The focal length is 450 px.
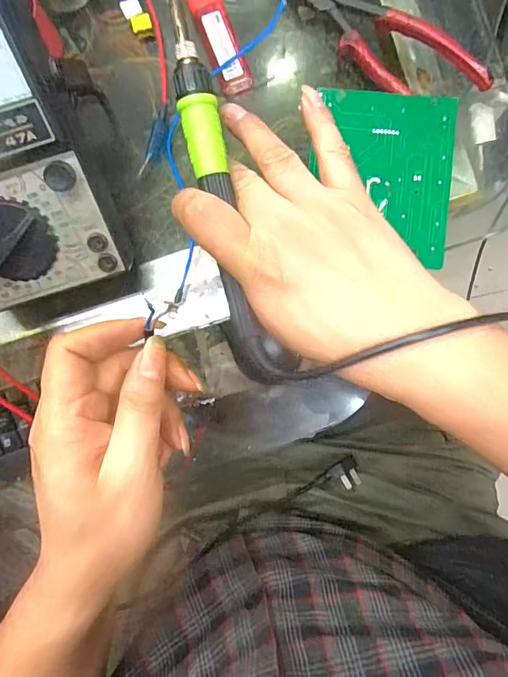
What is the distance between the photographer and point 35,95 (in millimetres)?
228

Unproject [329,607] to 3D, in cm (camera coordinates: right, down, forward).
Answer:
(5.6, 19.8, 32.4)

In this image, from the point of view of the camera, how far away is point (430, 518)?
0.465m

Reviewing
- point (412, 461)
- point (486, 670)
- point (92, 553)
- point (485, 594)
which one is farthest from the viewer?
point (412, 461)

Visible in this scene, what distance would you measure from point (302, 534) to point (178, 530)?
0.506 ft

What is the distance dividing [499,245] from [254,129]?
108.1 cm

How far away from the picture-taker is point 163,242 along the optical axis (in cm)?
31.9

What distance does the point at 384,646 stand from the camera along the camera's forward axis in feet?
0.955

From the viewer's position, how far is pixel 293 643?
300 mm

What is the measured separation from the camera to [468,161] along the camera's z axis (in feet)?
1.638

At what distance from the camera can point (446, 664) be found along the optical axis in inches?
10.58

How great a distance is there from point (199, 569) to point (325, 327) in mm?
269

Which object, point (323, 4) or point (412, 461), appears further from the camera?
point (412, 461)

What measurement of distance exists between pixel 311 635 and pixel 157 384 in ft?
0.692

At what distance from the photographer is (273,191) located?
24.7 cm

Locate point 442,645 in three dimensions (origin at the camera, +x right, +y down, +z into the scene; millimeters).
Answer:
(123, 200, 283)

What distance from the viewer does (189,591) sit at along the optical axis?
36.9 cm

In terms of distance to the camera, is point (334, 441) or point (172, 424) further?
point (334, 441)

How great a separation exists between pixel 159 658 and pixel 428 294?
33.0 cm

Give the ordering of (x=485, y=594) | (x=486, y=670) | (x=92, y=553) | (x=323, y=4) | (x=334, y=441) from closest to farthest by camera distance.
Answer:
(x=92, y=553) → (x=486, y=670) → (x=323, y=4) → (x=485, y=594) → (x=334, y=441)

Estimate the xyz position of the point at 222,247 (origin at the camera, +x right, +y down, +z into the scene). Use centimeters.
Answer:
(-1.6, -4.7, 23.7)

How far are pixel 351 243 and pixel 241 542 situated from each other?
0.964ft

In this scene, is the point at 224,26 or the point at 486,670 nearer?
the point at 486,670
